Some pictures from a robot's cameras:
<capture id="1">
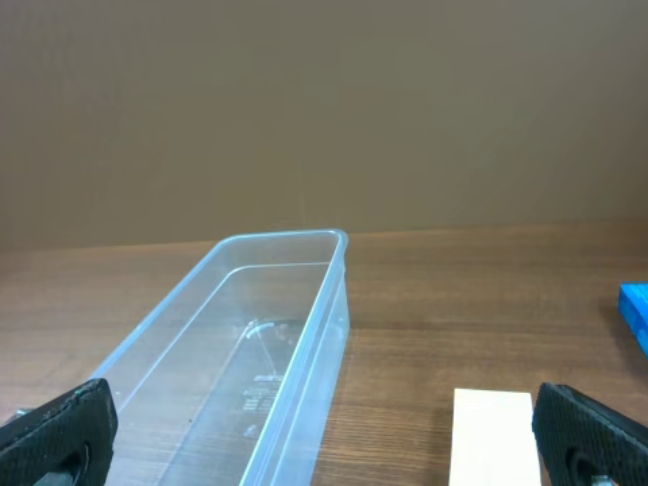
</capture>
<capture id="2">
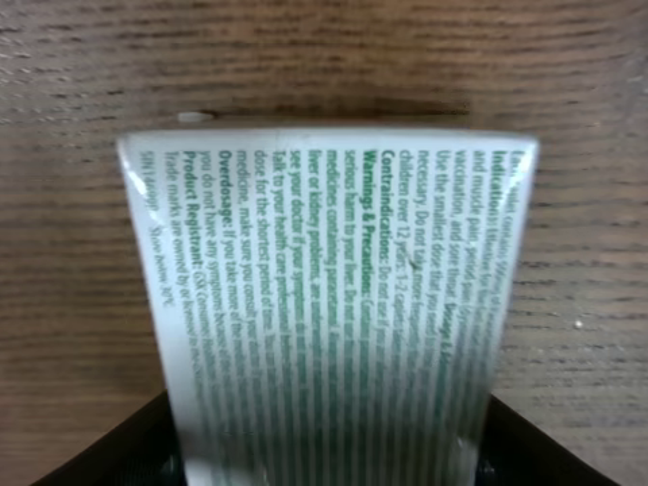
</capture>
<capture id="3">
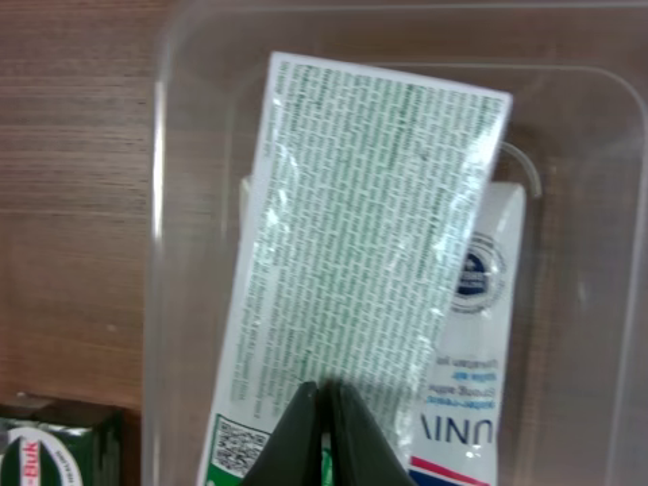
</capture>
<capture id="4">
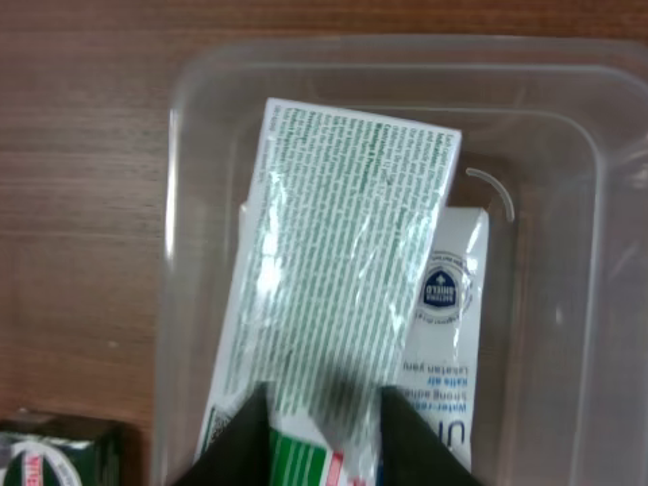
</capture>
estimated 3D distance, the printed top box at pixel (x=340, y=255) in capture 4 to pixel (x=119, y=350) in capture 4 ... 7 inches
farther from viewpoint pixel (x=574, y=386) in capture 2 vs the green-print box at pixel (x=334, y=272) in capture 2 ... Pixel (x=574, y=386) in capture 2
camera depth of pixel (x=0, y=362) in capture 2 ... 4 inches
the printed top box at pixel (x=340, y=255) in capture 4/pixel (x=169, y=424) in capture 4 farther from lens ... Pixel (x=169, y=424) in capture 4
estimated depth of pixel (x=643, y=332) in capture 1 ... 13 inches
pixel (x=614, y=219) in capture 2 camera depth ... 3 inches
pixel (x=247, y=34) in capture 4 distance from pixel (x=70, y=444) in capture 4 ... 9 inches
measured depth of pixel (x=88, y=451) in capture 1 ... 3 inches
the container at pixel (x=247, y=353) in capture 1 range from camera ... 17 inches
